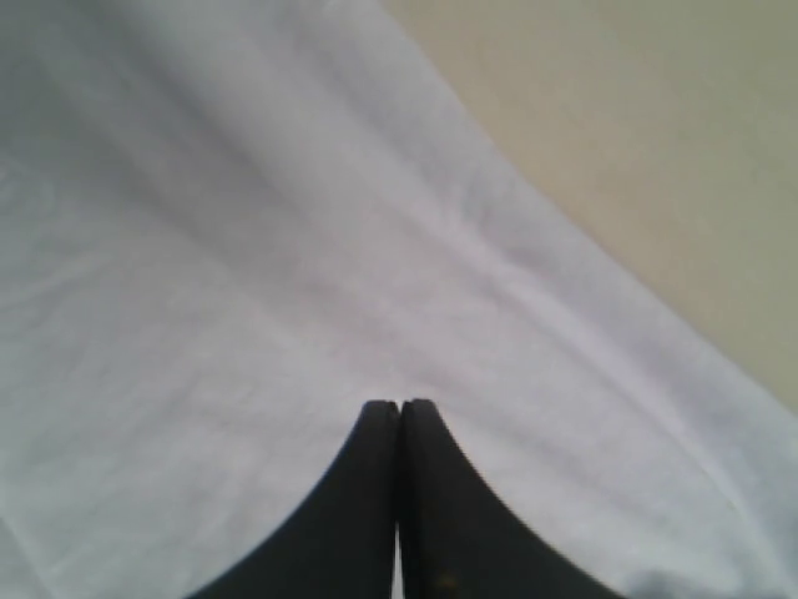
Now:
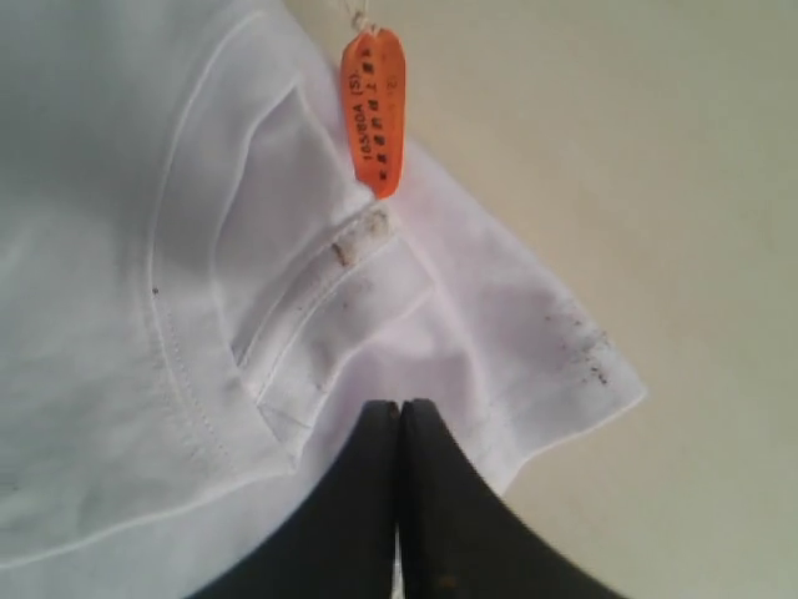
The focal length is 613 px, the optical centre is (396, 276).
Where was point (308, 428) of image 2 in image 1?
out of view
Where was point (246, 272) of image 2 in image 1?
hidden
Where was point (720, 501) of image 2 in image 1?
out of view
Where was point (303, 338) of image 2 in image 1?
hidden
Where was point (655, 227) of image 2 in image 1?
out of view
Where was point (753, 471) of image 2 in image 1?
out of view
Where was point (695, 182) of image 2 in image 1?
out of view
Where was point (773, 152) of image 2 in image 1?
out of view
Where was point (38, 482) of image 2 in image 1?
out of view
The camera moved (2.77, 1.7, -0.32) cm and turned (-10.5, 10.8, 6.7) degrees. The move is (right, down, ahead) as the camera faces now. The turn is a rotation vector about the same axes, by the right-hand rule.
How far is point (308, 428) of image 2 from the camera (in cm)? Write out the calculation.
Match in image 1: out of view, so can't triangulate
Estimated depth ≈ 17.6 cm
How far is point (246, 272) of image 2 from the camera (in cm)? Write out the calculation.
Match in image 1: hidden, so can't triangulate
Estimated depth ≈ 17.9 cm
